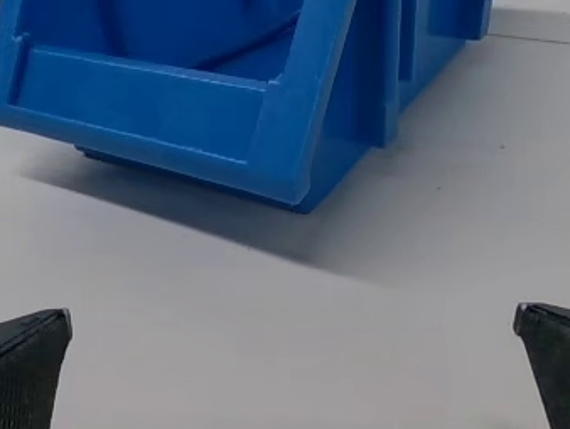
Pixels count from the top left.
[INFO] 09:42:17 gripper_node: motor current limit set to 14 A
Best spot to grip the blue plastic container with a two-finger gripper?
Pinch one wall at its rim

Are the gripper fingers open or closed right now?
The gripper fingers are wide open.

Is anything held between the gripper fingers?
No, nothing held

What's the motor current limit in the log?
14 A

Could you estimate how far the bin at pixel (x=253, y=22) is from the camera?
From the viewpoint of this photo, the bin at pixel (x=253, y=22) is 308 mm away.

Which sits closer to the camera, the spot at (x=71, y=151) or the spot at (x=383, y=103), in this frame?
Between the spot at (x=71, y=151) and the spot at (x=383, y=103), the one more in the foreground is the spot at (x=383, y=103).

